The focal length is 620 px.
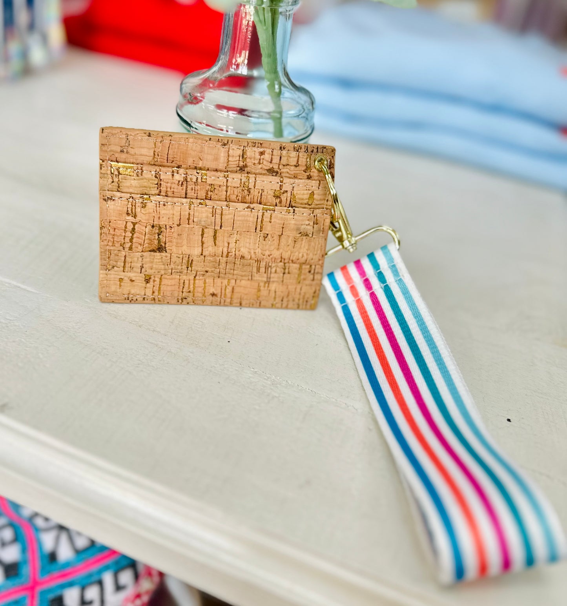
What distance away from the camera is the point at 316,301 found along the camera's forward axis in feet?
1.40

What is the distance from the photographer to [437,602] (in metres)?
0.26

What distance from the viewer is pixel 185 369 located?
36cm

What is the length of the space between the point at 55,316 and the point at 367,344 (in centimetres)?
19

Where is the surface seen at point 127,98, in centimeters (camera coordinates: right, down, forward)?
(-18, -24, 72)

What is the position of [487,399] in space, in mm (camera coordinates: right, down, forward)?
(123, 58, 374)

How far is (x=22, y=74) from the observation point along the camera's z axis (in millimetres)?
730

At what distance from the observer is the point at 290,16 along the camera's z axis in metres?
0.41

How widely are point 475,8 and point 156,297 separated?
165 cm

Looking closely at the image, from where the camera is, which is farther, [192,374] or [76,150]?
[76,150]

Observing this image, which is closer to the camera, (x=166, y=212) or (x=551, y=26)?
(x=166, y=212)

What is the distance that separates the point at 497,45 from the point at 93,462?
2.12 feet

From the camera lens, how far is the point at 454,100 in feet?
2.29

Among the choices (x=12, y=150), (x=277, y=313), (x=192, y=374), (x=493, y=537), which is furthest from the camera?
(x=12, y=150)

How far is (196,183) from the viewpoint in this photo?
0.37m

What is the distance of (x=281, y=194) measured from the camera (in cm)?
38

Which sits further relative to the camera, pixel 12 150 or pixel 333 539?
pixel 12 150

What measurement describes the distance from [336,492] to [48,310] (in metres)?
0.21

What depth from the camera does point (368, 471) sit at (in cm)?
31

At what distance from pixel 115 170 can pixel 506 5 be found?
1525mm

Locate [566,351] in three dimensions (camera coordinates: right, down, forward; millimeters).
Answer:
(198, 34, 434)

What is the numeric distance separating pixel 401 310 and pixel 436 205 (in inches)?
9.7

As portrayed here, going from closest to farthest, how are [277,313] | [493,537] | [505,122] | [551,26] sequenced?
[493,537]
[277,313]
[505,122]
[551,26]
